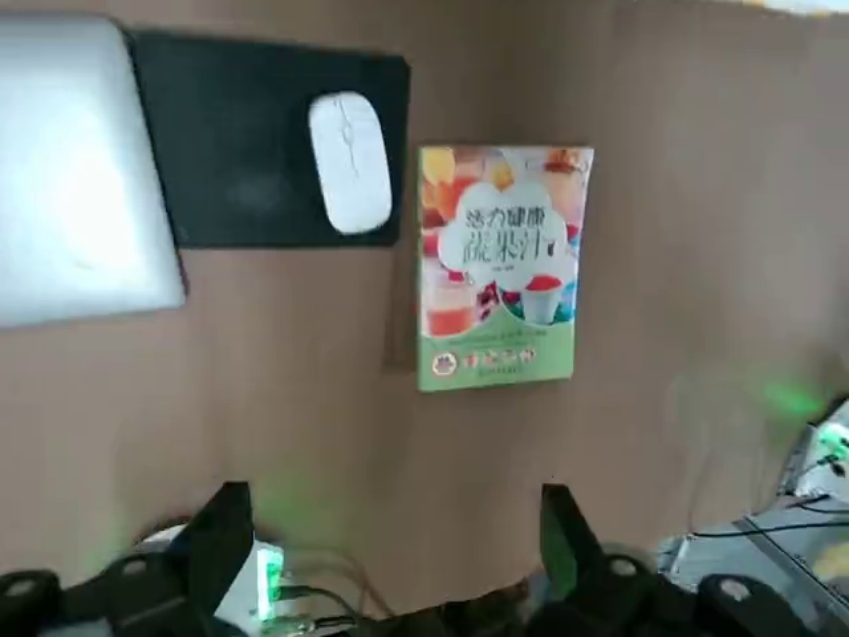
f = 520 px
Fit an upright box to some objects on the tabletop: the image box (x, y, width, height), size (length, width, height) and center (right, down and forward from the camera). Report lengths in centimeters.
- colorful book: [418, 146, 175, 245]; [23.6, 17.1, 4.2]; [7.7, -4.7, 51.6] cm

